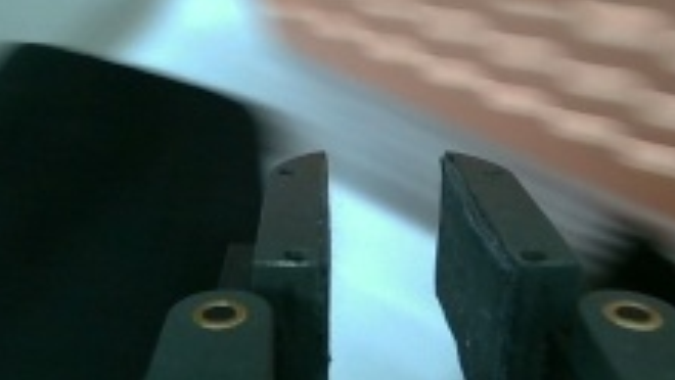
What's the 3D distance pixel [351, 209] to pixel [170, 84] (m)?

~0.061 meters.

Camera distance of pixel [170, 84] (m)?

~0.176 meters.

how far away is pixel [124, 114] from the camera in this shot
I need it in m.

~0.171 meters.

